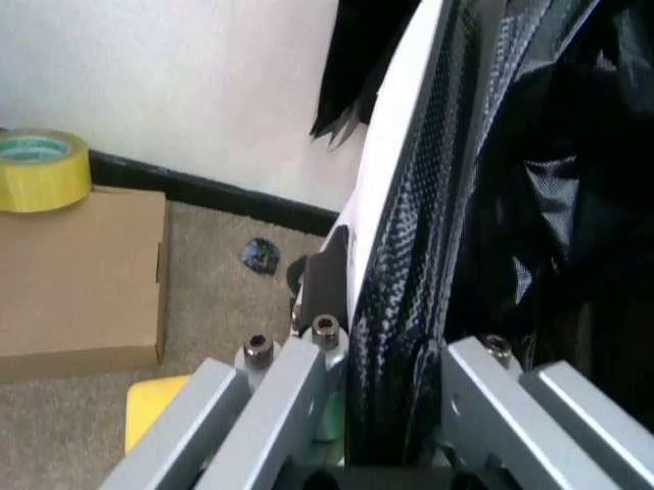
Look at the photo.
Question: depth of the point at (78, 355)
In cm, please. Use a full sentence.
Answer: The estimated depth of the point at (78, 355) from the camera is 36.3 cm.

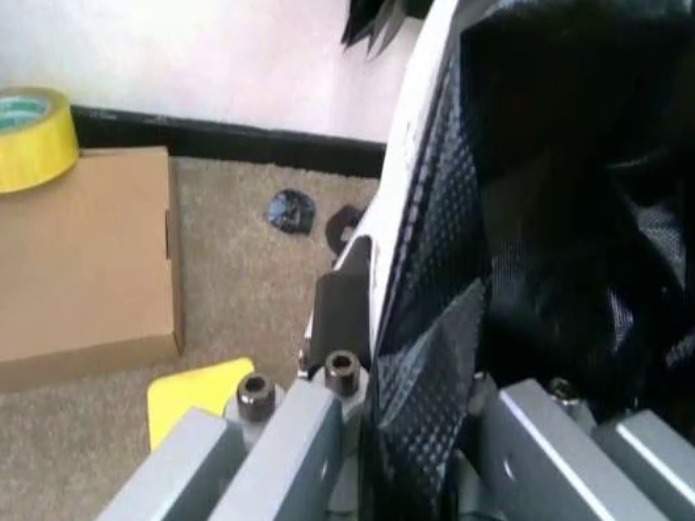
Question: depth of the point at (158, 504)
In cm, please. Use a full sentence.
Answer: The estimated depth of the point at (158, 504) from the camera is 6.6 cm.

